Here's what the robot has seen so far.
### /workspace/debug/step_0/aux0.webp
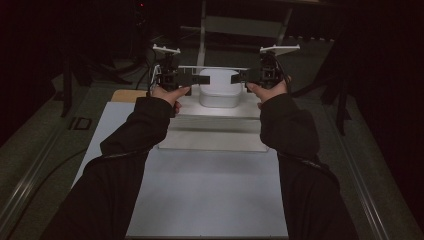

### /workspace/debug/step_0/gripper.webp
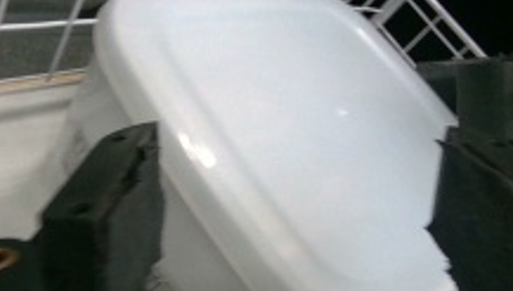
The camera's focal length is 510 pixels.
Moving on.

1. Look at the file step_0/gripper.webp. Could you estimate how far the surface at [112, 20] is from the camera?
~127 mm
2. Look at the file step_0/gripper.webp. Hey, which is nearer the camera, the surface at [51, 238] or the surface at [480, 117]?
the surface at [51, 238]
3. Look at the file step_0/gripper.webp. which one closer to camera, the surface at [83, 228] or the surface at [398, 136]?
the surface at [83, 228]
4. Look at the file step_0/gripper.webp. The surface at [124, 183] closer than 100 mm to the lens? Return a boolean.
true
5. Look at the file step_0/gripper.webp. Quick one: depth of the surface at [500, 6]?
~1031 mm
